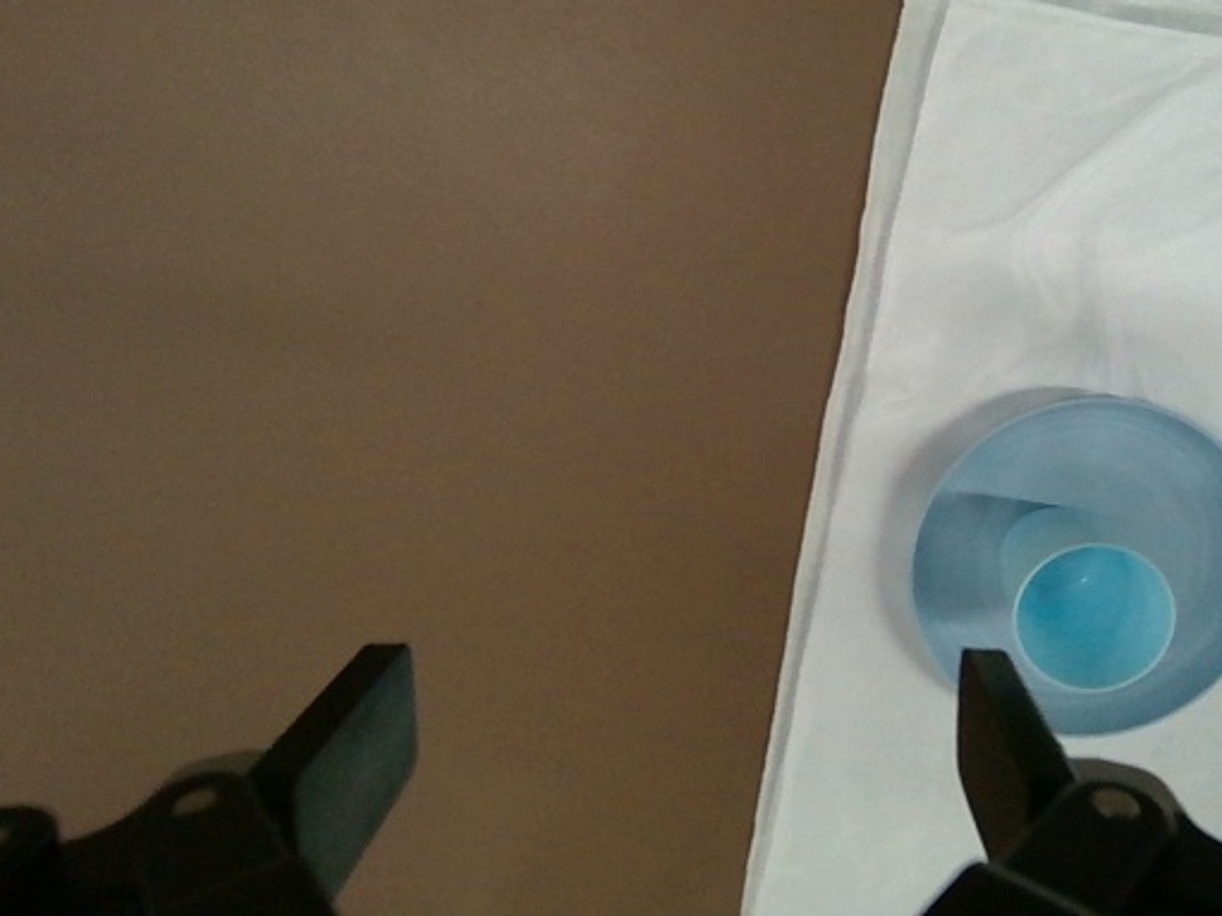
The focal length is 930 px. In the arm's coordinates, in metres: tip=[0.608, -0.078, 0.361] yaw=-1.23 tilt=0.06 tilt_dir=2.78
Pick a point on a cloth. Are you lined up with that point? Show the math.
Cloth: pixel (1206, 199)
Where the gripper would land: (751, 377)
Offset right in the picture ≈ 0.245 m
Offset up in the picture ≈ 0.092 m
Picture right, in the arm's axes = (cos(yaw), sin(yaw)) = (cos(-1.23), sin(-1.23)) = (0.334, -0.942)
Picture up, in the arm's axes = (-sin(yaw), cos(yaw)) = (0.942, 0.334)
Move = offset right · picture right + offset up · picture up = 0.245 · (0.334, -0.942) + 0.092 · (0.942, 0.334) = (0.168, -0.200) m
Target = tip + move = (0.608, -0.078) + (0.168, -0.200) = (0.776, -0.278) m
Distance to move = √(0.168² + (-0.200)²) = 0.261 m
Lined up (within 0.02 m)? 0.261 ≥ 0.02, so no
